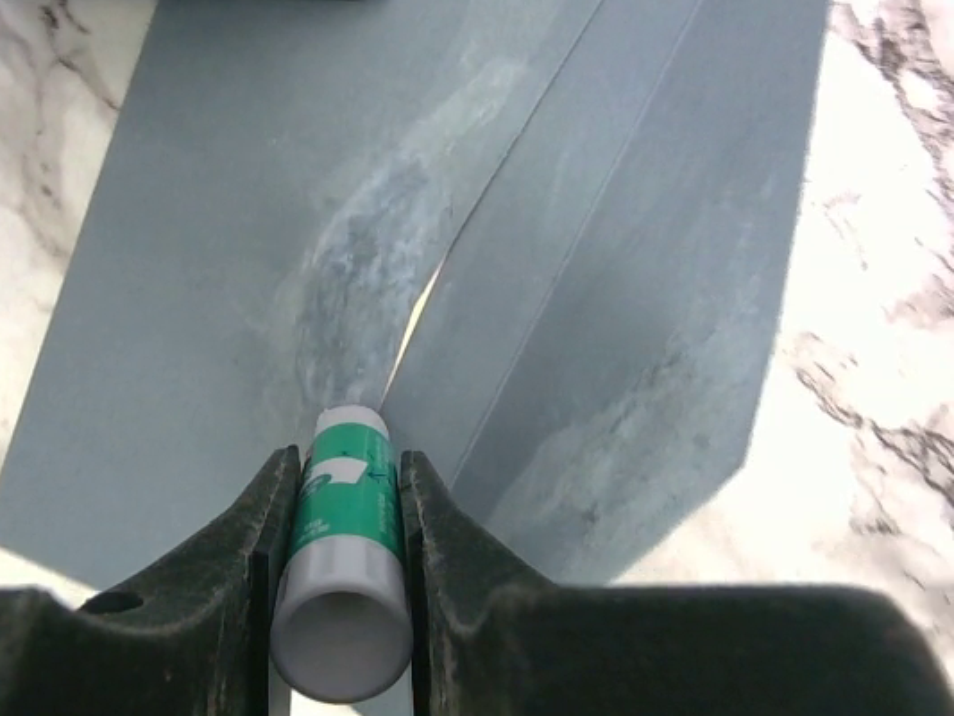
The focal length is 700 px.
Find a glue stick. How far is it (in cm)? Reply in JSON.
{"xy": [342, 629], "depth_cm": 9.7}
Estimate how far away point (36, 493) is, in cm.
19.1
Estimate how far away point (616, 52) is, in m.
0.153
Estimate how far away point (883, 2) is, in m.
0.148
